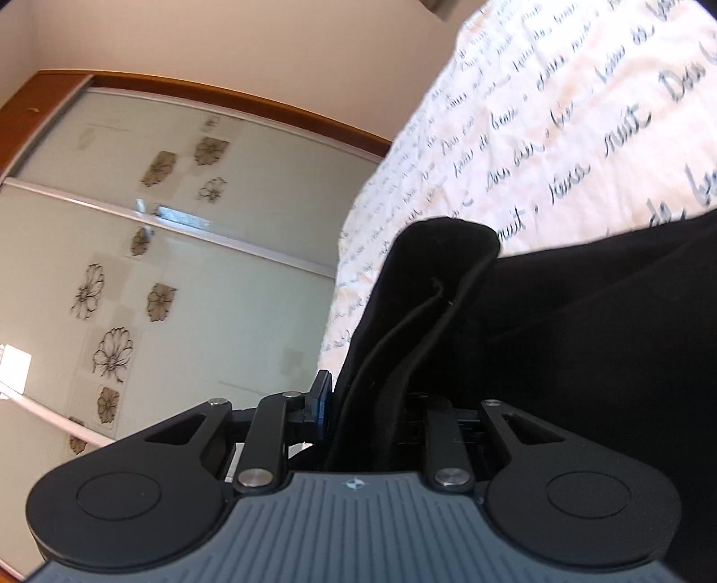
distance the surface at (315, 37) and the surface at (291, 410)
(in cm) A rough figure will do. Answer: about 149 cm
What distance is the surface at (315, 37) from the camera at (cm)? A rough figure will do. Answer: about 107 cm
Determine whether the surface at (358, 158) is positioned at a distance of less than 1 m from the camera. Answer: no
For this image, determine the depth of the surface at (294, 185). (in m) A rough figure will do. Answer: about 1.33 m
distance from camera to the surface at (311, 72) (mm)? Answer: about 1239 mm
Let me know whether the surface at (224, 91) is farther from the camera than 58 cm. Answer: yes
